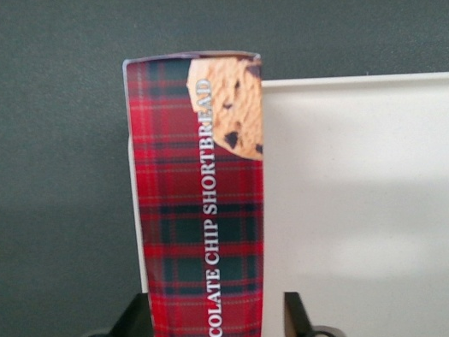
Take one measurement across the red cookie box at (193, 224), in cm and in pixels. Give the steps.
True size ≈ 4.7 cm
Endpoints: (140, 226), (263, 222)
Apparent size = √((263 − 140)² + (226 − 222)²) = 123 px
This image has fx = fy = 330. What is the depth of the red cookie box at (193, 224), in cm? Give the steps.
Depth = focal length × true size / apparent size = 330 × 4.7 / 123 = 12.6 cm
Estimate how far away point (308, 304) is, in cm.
19.3
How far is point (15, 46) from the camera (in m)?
0.17
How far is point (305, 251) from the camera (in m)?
0.19
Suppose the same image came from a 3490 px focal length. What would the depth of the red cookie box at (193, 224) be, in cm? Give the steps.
Depth = focal length × true size / apparent size = 3490 × 4.7 / 123 = 133.4 cm
